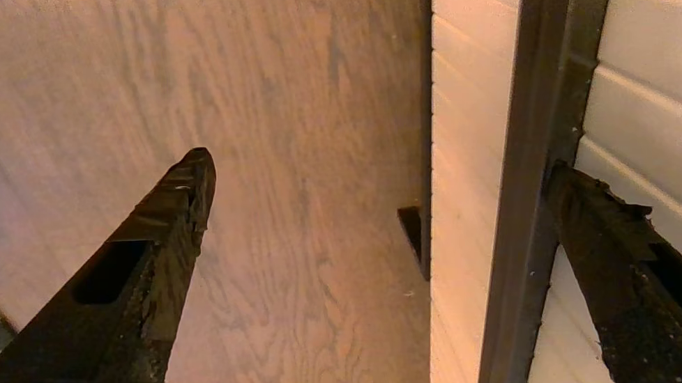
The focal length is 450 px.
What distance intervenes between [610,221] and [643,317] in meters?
0.02

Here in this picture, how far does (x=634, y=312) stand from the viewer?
8.4 cm

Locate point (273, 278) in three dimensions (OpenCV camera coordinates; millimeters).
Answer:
(-78, 100, 512)

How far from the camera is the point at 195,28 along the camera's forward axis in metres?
0.36

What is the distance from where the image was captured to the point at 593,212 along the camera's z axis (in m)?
0.10

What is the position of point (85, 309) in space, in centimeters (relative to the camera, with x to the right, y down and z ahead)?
(-4.2, 1.9, 7.2)

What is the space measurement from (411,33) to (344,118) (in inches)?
3.77

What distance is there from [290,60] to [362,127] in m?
0.09

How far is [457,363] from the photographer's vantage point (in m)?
0.34

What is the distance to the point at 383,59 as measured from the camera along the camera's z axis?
40.0 centimetres

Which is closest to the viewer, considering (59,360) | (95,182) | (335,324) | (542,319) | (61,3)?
(59,360)

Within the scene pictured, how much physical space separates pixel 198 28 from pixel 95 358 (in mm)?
345

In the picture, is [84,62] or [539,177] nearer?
[539,177]

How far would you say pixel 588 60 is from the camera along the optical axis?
122 mm

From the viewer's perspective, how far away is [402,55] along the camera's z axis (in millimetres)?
401

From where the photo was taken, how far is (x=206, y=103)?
0.40m

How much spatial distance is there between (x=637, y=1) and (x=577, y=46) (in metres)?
0.02

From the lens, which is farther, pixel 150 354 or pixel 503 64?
pixel 503 64

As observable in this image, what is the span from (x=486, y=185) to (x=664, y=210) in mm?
122

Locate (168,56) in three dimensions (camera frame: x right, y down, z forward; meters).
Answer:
(-0.142, -0.111, 0.369)

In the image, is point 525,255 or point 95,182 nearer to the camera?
point 525,255

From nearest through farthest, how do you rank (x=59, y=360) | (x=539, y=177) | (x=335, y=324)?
(x=59, y=360)
(x=539, y=177)
(x=335, y=324)

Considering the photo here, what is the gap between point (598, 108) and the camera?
0.408ft
